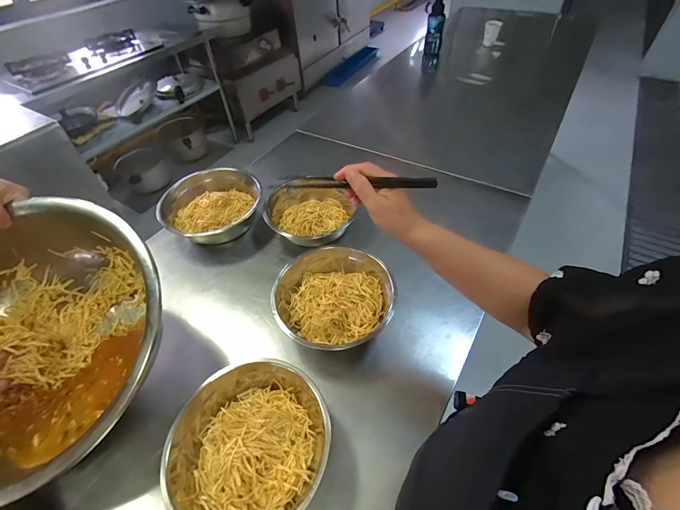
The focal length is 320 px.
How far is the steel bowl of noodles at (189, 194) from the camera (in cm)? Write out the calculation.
Opposite edges: (156, 206), (258, 205)
Physical size ≈ 26.4 cm
Apparent size = √((258 - 156)² + (206 - 205)²) = 102 px
Depth = focal length · physical size / apparent size = 320 · 26.4 / 102 = 82.8 cm
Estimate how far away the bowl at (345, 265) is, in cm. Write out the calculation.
Opposite edges: (270, 296), (395, 296)
Physical size ≈ 25.1 cm
Apparent size = 395 - 270 = 125 px
Depth = focal length · physical size / apparent size = 320 · 25.1 / 125 = 64.3 cm
